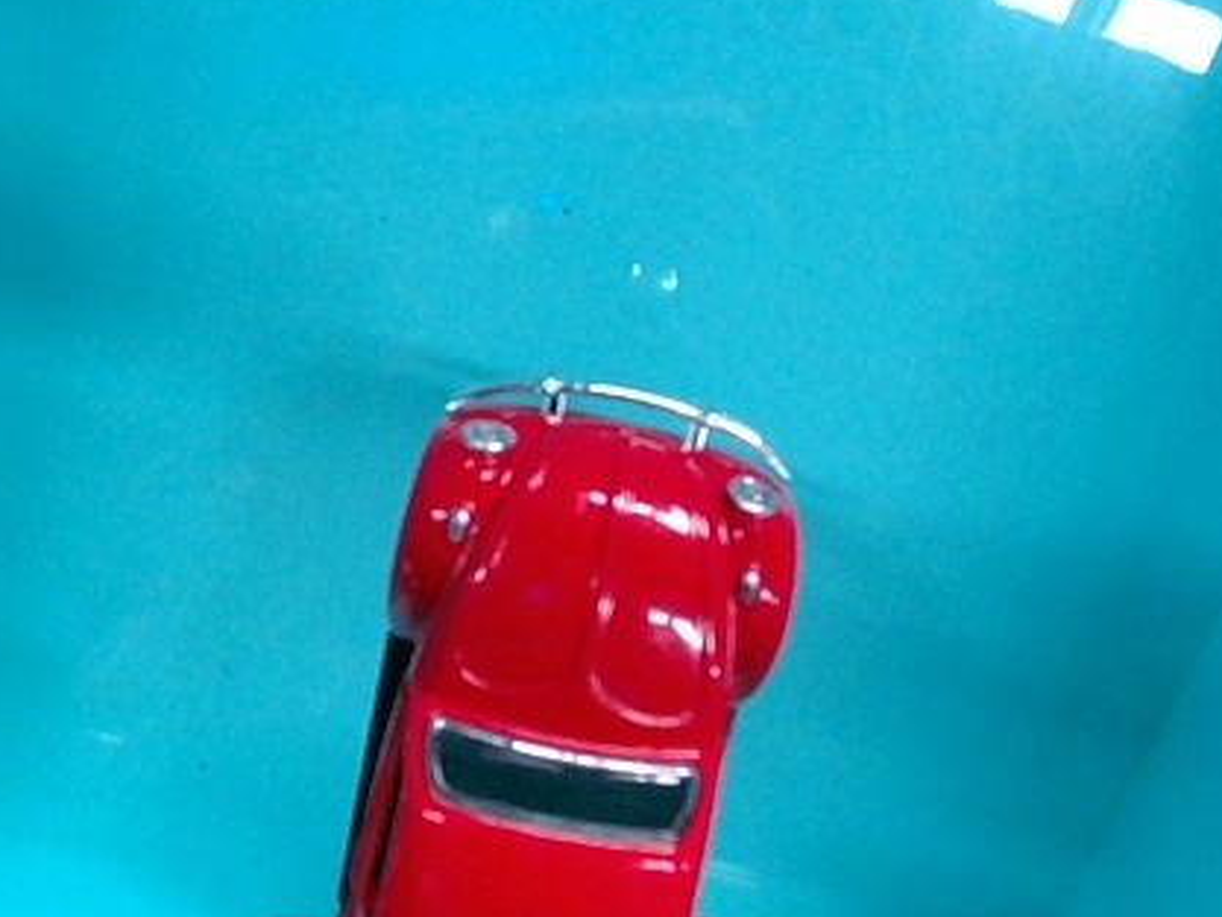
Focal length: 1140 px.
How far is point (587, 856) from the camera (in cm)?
12.3
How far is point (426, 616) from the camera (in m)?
0.130
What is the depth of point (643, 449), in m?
0.133
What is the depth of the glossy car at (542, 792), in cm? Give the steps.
Actual span ≈ 3.9 cm
Edge pixels: (367, 758), (709, 826)
Span in the image = sqrt((709 - 367)^2 + (826 - 758)^2) = 349 px
Distance = focal length * actual span / span in the image = 1140 * 3.9 / 349 = 12.7 cm
